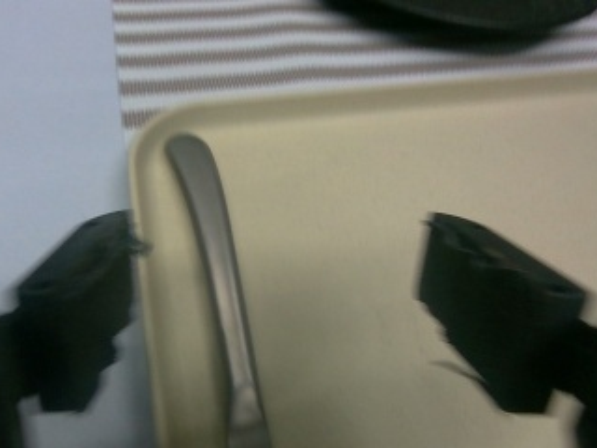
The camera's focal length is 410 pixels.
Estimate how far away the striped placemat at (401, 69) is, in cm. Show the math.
Actual size ≈ 24.8 cm
Opposite edges: (118, 69), (588, 69)
Size in pixels = 588 − 118 = 470 px
Depth = focal length × actual size ÷ size in pixels = 410 × 24.8 ÷ 470 = 21.6 cm
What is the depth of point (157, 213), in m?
0.151
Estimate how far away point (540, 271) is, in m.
0.068
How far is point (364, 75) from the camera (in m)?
0.220
